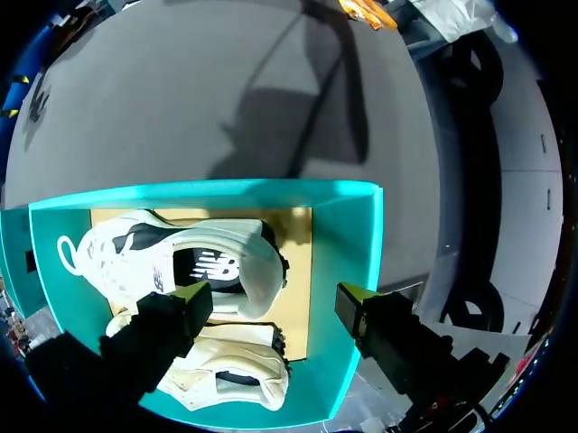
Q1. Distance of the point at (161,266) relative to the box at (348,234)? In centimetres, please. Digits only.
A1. 16

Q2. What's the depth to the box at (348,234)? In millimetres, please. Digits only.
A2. 148

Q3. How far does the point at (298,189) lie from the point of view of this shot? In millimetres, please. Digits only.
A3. 103

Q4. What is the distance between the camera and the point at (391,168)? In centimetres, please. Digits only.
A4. 26

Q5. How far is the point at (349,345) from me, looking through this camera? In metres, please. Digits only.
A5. 0.13

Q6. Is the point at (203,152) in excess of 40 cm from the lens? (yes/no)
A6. no

